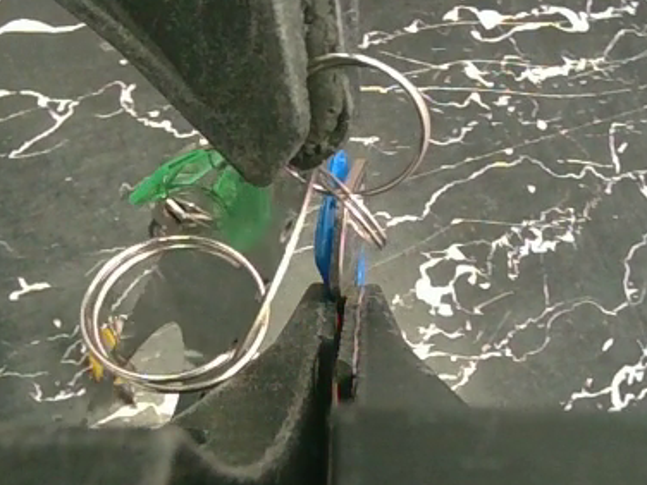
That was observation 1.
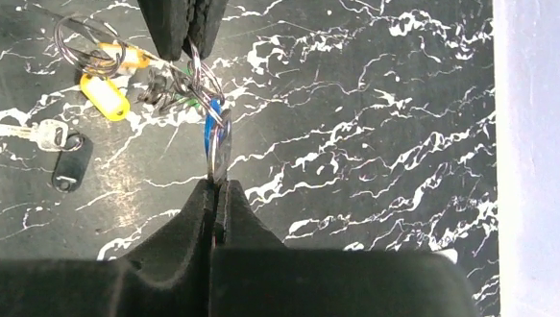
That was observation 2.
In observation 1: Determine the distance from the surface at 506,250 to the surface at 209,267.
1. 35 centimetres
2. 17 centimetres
2

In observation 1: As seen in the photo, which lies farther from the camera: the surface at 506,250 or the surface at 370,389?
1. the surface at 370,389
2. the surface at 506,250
2

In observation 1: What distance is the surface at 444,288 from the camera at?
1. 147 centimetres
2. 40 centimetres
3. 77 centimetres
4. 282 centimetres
2

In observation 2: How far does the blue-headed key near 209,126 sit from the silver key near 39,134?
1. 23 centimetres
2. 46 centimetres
1

